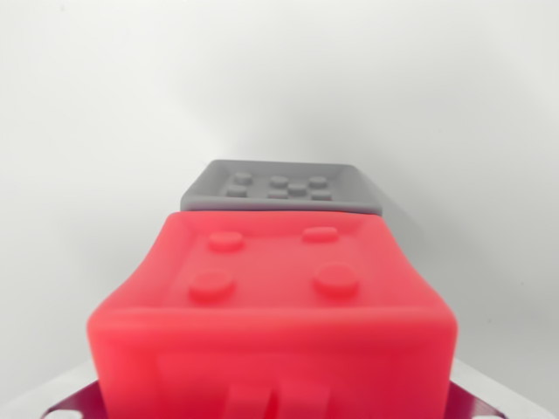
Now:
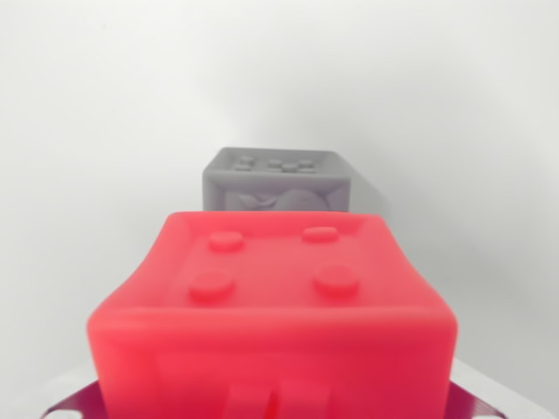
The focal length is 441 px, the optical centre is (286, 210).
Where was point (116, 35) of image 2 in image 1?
[79, 19]
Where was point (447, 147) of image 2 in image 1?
[493, 161]
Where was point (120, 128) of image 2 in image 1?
[87, 136]
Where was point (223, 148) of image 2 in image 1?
[213, 161]
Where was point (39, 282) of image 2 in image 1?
out of view
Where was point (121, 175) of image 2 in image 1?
[89, 194]
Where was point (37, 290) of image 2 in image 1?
out of view
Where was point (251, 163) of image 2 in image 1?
[248, 182]
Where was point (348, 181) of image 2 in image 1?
[378, 209]
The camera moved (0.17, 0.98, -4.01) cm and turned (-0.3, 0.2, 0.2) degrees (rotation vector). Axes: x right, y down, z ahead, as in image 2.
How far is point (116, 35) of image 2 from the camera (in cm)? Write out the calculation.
In image 1: (79, 19)
Lens distortion: small
With the camera's turn undone = (79, 19) rotated by (0.3, -0.2, -0.2) degrees = (76, 17)
Disparity in x = 76 - 116 = -40 px
Pixels from centre = 76 - 286 = -210 px
Depth = (focal length × move right - pixels from centre × move ahead) / disparity = (441 × 0.17 - (-210) × (-4.01)) / (-40) = (74.97 - 842.1) / (-40) = -767.13 / (-40) = 19.2 cm
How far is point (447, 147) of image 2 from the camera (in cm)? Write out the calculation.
In image 1: (493, 161)
Lens distortion: small
With the camera's turn undone = (493, 161) rotated by (0.3, -0.2, -0.2) degrees = (491, 158)
Disparity in x = 491 - 447 = 44 px
Pixels from centre = 491 - 286 = 205 px
Depth = (focal length × move right - pixels from centre × move ahead) / disparity = (441 × 0.17 - 205 × (-4.01)) / 44 = (74.97 - (-822.05)) / 44 = 897.02 / 44 = 20.4 cm
